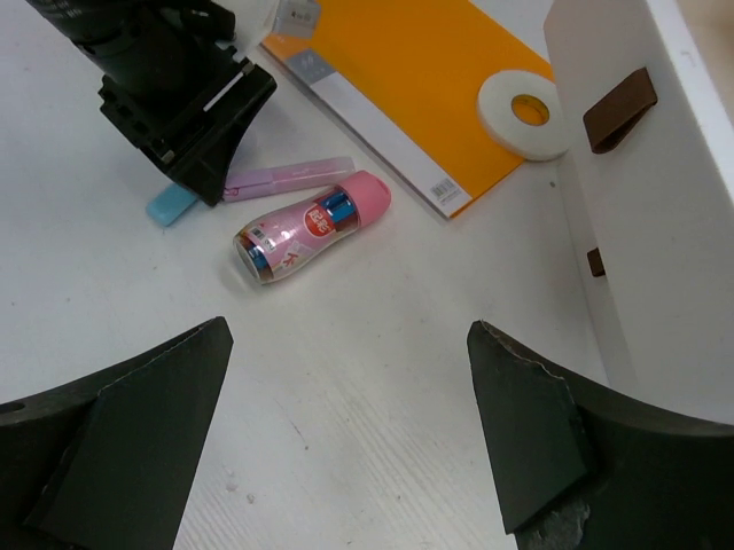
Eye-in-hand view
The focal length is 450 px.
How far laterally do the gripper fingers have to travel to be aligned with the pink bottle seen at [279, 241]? 5.9 cm to the left
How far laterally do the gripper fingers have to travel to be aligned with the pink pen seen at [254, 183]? 9.1 cm to the left
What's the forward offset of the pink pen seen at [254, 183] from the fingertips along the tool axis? ~22.3 cm
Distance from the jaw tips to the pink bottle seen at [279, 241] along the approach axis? ~14.9 cm
